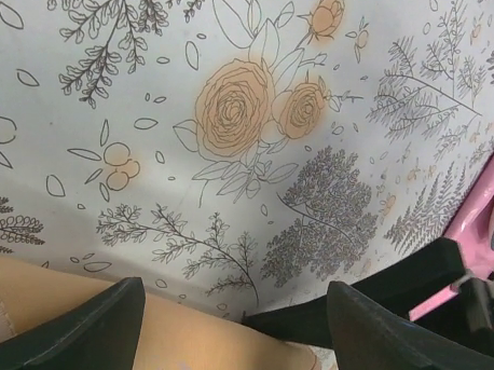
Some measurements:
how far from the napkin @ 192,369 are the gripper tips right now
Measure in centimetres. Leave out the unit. 4.9
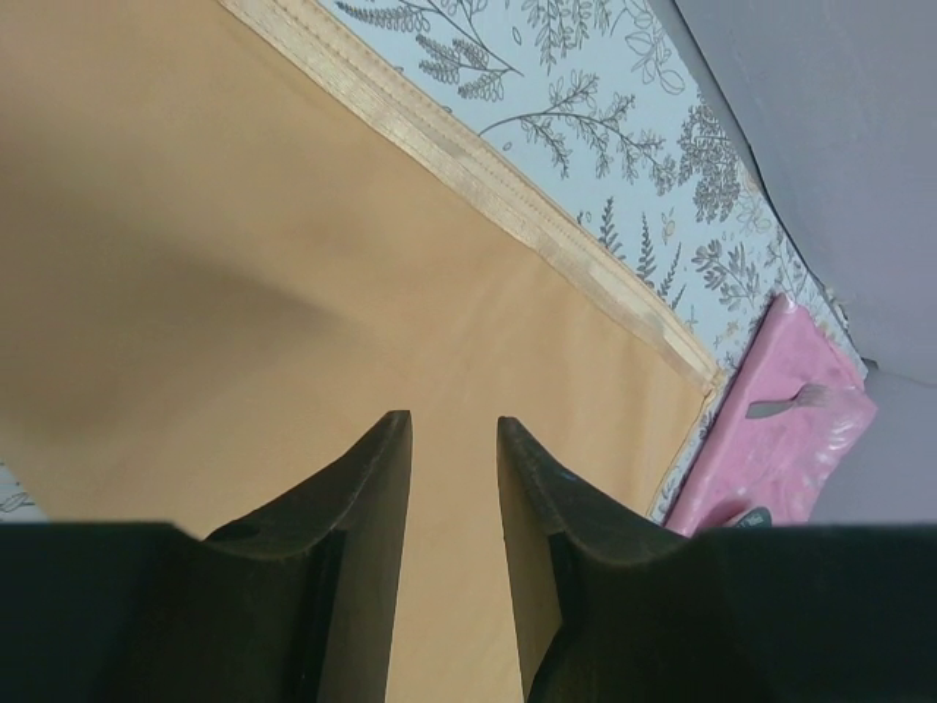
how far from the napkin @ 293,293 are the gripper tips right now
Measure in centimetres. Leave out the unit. 6.0
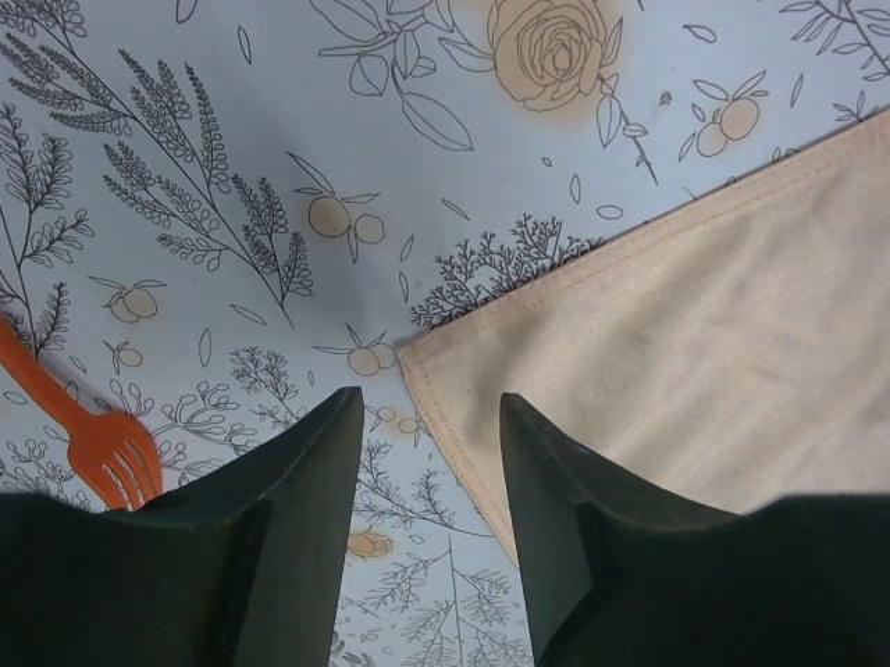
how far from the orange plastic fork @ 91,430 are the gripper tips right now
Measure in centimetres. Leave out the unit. 10.5
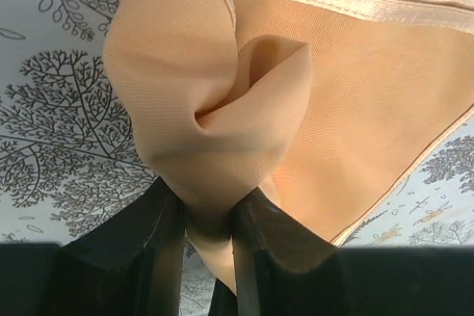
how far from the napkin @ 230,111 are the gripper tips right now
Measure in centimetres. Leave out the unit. 4.6
